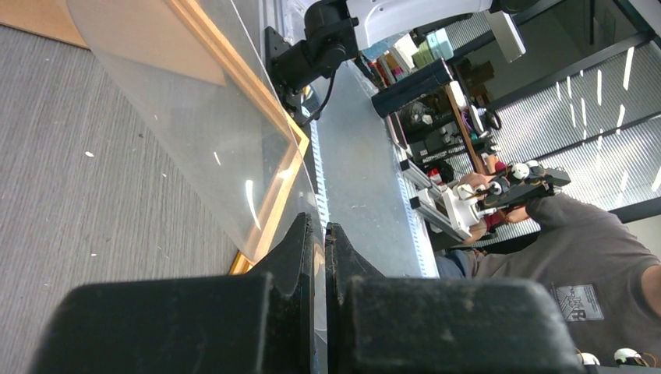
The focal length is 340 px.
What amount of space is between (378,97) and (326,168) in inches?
16.64

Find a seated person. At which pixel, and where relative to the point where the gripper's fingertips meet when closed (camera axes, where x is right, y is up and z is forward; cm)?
(577, 265), offset (67.5, -19.2, 75.7)

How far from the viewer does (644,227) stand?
299.3cm

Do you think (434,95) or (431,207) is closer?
(431,207)

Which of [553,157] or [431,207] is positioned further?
[553,157]

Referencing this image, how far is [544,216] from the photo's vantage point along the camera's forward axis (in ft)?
3.364

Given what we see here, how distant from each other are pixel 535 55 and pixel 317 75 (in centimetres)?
446.9

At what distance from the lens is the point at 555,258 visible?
95.0 cm

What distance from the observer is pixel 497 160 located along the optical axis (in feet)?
9.000

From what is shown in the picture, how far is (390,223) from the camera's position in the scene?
2.318 feet

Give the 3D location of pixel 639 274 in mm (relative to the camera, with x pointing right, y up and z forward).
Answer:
(759, -213, 818)

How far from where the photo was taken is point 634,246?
87.3cm

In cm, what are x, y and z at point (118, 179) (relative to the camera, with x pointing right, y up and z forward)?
(-17.4, 0.7, 27.5)

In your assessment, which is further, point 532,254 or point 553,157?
point 553,157

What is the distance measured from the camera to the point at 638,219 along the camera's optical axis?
3.004 meters

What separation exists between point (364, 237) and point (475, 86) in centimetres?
416.5

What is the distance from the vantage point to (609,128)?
11.162 feet

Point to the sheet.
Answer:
[195, 117]

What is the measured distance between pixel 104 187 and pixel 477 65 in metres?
4.637
